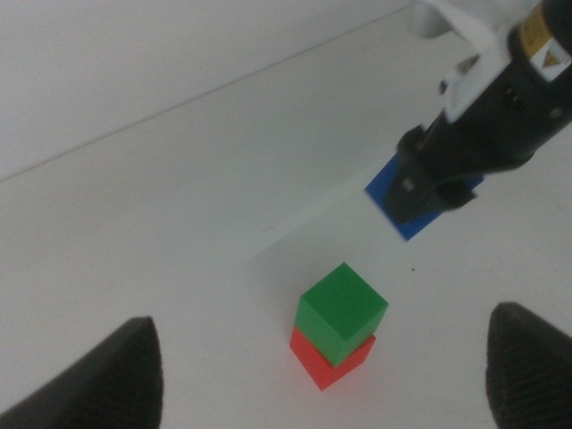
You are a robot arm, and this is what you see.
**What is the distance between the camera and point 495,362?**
About 11.1 cm.

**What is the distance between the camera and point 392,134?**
About 68.4 cm.

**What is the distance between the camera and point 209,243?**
About 56.2 cm.

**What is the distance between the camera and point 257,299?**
About 52.4 cm.

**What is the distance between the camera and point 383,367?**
About 48.5 cm.

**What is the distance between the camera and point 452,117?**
About 30.2 cm.

